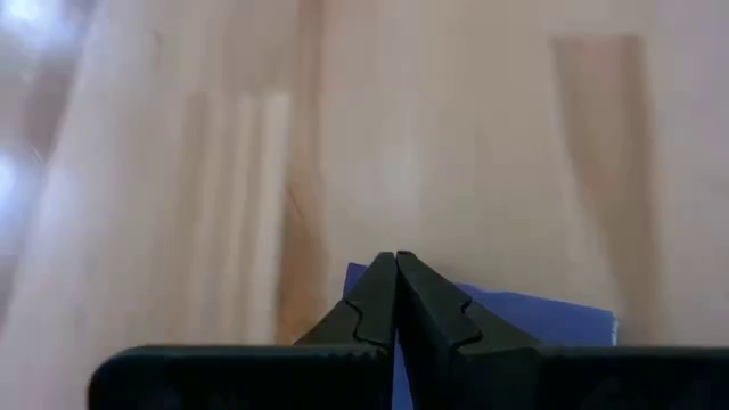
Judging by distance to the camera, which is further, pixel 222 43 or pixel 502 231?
pixel 222 43

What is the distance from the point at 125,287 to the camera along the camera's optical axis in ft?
0.364

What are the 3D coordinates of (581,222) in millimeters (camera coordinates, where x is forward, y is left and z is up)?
(103, -60, -4)

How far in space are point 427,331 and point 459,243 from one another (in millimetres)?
38

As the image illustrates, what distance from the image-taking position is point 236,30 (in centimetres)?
13.2

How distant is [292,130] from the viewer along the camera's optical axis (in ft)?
0.395

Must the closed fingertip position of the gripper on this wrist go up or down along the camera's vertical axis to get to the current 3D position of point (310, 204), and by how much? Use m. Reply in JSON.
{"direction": "up", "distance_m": 0.020}

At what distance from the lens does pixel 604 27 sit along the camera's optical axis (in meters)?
0.121

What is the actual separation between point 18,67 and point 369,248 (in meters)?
0.148

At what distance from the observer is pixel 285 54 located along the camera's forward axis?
12.8 cm

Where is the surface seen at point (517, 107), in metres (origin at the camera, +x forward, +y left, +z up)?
(0.116, -0.048, 0.032)

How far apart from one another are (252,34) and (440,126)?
0.247ft

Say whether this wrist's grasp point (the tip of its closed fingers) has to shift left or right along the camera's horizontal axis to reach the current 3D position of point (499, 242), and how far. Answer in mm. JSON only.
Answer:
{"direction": "right", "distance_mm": 27}

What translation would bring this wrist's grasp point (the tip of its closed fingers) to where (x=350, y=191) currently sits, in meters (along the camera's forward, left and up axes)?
(0.003, 0.015, 0.024)

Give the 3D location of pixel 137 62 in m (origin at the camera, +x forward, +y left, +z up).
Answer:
(0.133, 0.083, 0.053)

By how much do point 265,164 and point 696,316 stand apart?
0.419 ft

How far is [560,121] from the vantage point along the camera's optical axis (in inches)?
4.48

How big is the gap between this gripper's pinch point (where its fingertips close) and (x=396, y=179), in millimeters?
28

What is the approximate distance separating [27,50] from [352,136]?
13.0 cm

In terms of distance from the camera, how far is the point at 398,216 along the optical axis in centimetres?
10.9

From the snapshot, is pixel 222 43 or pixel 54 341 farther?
pixel 222 43

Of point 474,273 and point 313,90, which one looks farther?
point 313,90

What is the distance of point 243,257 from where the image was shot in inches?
4.33

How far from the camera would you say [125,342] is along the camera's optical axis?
10.7 cm

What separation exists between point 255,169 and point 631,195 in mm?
112
